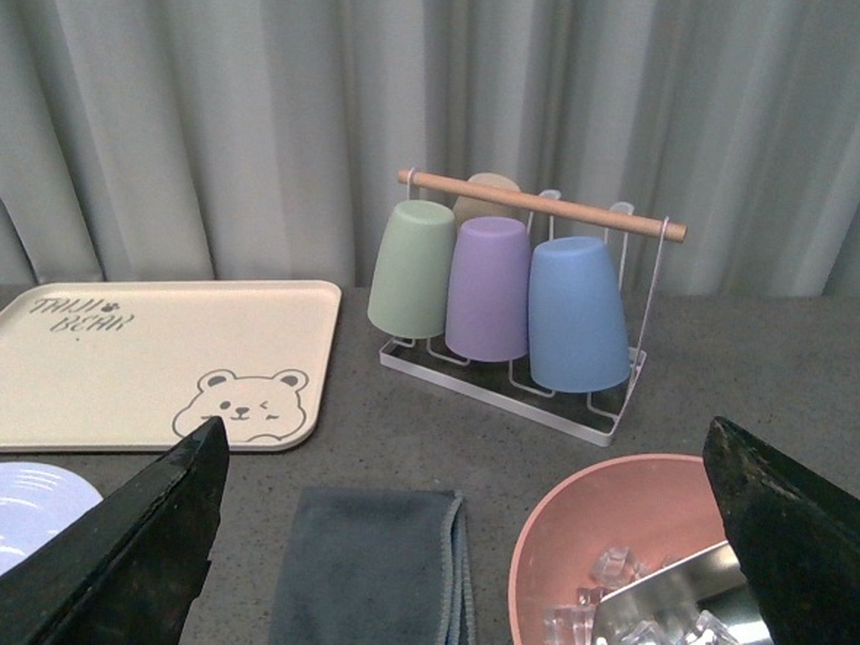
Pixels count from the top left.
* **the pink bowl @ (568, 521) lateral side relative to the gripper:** Right
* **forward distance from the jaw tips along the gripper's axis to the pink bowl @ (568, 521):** 14 cm
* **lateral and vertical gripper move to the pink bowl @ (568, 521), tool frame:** Right 8 cm, then down 20 cm
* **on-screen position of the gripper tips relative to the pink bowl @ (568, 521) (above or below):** Above
